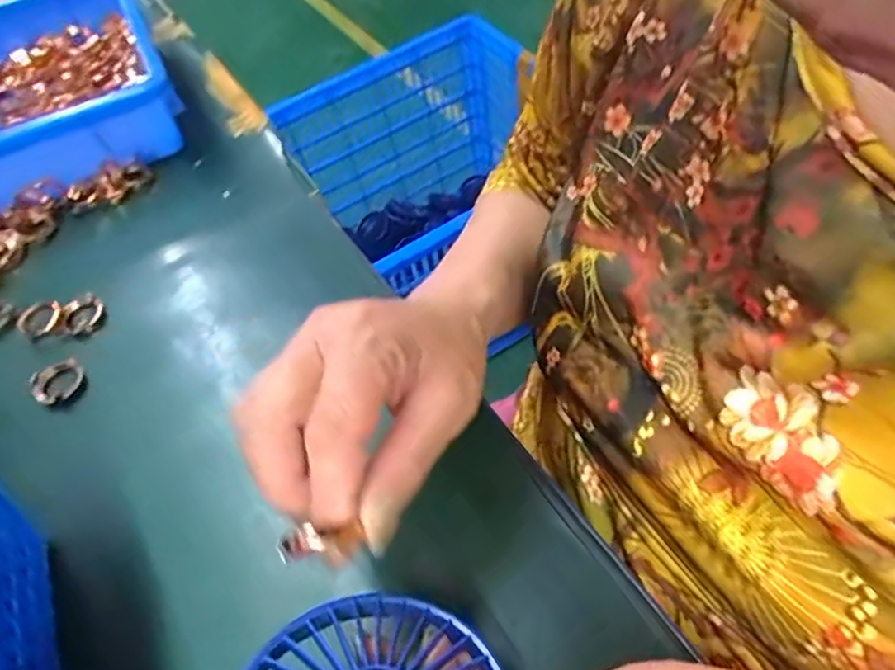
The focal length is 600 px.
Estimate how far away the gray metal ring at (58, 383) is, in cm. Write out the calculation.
Opposite edges: (32, 396), (85, 371)
Actual size ≈ 3.4 cm
Size in the image = √((85 − 32)² + (396 − 371)²) = 59 px
Depth = focal length × actual size ÷ size in the image = 600 × 3.4 ÷ 59 = 34.6 cm
